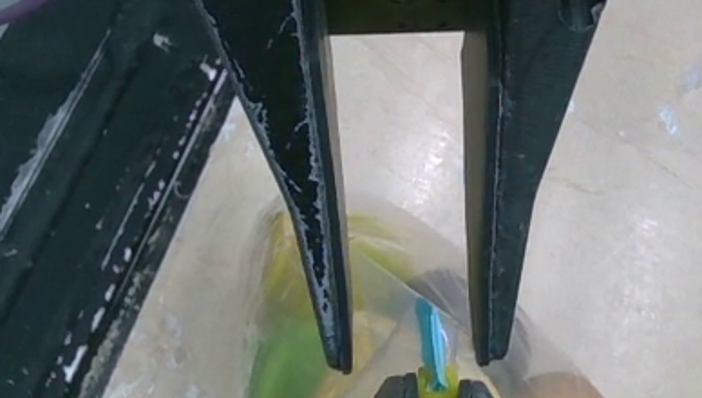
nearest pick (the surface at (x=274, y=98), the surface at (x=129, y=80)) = surface at (x=274, y=98)
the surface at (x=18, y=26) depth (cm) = 44.3
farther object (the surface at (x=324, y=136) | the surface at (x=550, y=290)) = surface at (x=550, y=290)
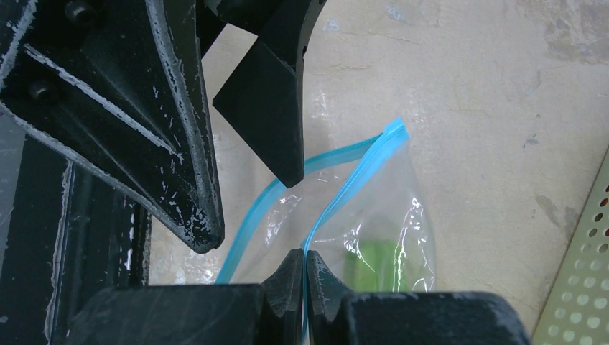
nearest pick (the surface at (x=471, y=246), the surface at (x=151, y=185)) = surface at (x=151, y=185)
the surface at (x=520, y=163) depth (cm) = 29.8
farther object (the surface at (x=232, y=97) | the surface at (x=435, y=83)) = surface at (x=435, y=83)
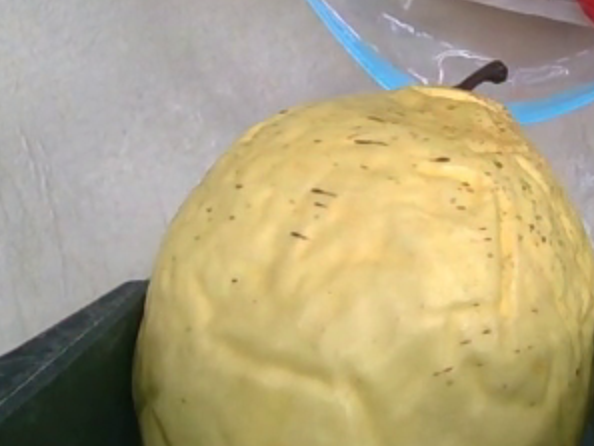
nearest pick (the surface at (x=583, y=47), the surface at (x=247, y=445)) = surface at (x=247, y=445)
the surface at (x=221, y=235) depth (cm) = 12.2
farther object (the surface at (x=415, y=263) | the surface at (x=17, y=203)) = surface at (x=17, y=203)
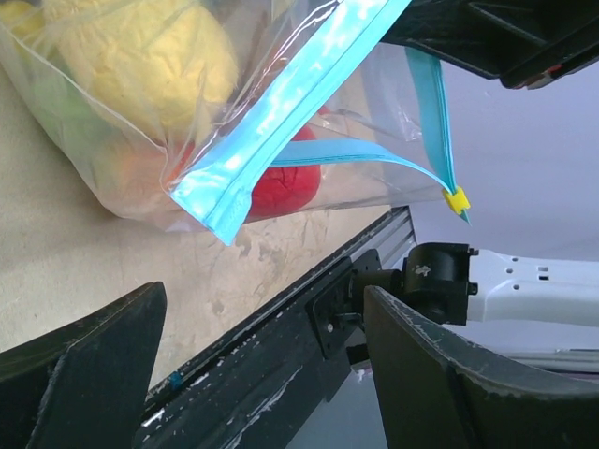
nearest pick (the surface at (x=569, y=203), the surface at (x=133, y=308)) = surface at (x=133, y=308)
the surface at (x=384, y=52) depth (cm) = 18.3
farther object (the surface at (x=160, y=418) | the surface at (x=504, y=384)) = surface at (x=160, y=418)
